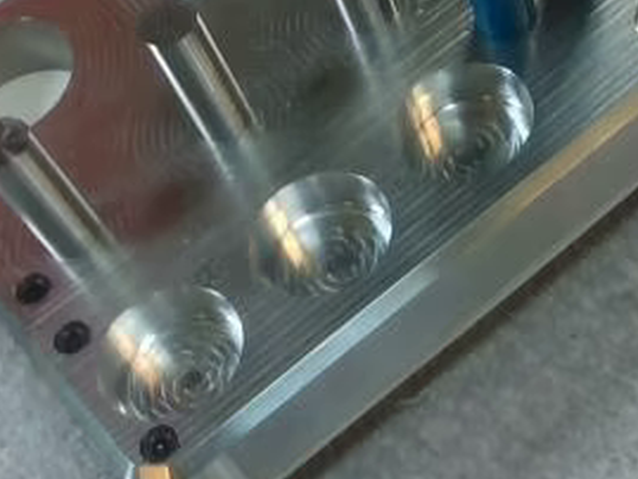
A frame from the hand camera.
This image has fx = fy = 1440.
measured depth of the fixture at (409, 333) (cm): 38.5
the point at (126, 15) behind the point at (190, 328) (depth) (cm): 6.8
estimated depth of the point at (84, 371) (cm): 38.7
